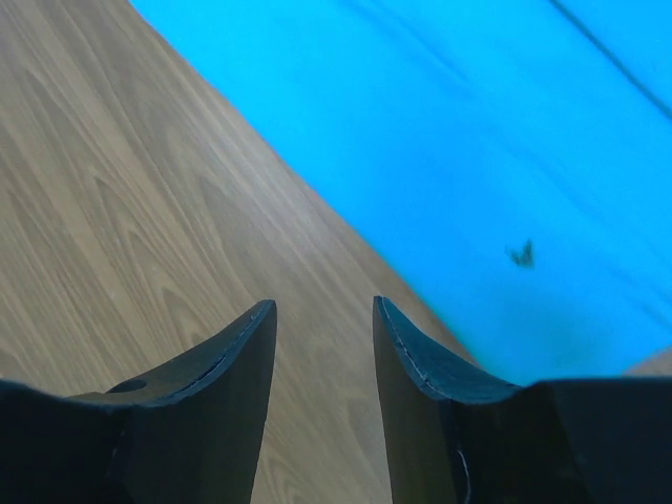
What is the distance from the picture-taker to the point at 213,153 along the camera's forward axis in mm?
249

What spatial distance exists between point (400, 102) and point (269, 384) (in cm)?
15.0

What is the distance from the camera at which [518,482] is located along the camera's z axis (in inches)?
1.43

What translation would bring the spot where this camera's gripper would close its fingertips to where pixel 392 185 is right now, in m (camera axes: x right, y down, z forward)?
(0.033, -0.055, 0.064)

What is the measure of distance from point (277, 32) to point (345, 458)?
0.793 feet

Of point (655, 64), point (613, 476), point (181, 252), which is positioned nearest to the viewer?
point (613, 476)

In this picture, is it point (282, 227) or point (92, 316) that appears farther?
point (92, 316)

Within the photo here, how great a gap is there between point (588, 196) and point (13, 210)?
1.248 ft

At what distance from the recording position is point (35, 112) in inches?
11.58

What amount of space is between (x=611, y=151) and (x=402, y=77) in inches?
3.98

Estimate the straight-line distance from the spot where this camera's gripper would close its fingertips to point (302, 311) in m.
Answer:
0.092

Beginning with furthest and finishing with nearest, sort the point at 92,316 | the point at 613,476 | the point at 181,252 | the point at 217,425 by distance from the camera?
the point at 92,316, the point at 181,252, the point at 217,425, the point at 613,476

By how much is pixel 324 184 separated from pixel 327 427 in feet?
0.459

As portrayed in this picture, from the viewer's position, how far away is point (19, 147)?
30.2 cm

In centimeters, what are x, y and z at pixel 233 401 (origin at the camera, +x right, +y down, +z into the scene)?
(-2.2, 3.0, 8.6)

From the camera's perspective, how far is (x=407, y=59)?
0.203 metres

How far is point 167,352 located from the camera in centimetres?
27.4

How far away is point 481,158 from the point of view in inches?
7.78

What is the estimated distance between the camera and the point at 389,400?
3.88 inches

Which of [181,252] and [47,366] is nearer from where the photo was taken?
[181,252]

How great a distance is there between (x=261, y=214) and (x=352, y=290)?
0.069 metres

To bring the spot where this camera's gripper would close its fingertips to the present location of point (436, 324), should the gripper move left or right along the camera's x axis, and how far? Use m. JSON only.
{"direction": "right", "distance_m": 0.056}

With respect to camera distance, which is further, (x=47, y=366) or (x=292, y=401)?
(x=47, y=366)

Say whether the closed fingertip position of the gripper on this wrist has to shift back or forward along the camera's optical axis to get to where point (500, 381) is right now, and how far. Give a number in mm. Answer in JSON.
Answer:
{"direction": "back", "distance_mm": 73}

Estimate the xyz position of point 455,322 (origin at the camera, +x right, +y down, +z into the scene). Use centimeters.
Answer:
(5.9, 3.4, 21.0)

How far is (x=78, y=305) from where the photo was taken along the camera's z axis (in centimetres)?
29.7

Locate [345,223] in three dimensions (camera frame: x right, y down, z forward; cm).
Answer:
(0.4, -1.7, 22.6)
